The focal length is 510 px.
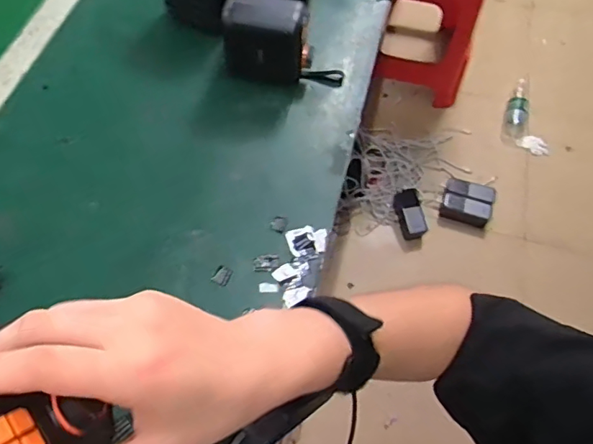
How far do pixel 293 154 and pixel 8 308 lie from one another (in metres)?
0.323

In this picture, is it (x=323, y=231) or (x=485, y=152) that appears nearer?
(x=323, y=231)

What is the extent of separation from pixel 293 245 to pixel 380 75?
1.261 meters

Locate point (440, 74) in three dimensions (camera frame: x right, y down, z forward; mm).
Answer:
(447, -458, 1601)

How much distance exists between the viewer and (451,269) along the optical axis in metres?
1.420

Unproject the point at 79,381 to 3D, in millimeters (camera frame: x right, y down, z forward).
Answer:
(-86, 63, 202)

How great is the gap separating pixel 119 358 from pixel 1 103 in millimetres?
498

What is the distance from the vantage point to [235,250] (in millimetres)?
513

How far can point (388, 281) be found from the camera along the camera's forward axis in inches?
54.29

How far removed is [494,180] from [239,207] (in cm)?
130.6

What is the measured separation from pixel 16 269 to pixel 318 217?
0.966ft

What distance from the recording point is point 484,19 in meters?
1.887

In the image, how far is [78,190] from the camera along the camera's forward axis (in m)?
0.505

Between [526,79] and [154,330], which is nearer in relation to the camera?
[154,330]

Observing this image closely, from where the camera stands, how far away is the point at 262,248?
0.515 m

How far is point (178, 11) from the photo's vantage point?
622 mm

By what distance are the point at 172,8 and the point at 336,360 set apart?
1.676 feet

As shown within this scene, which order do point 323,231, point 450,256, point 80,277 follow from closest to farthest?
point 80,277 → point 323,231 → point 450,256

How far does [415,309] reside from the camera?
39.6 centimetres

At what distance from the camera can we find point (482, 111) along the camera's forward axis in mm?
1542

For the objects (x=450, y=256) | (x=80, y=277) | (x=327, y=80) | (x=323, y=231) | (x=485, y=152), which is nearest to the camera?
(x=80, y=277)

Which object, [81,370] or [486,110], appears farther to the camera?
[486,110]

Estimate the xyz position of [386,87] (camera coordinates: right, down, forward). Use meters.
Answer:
(0.277, -0.418, 1.598)
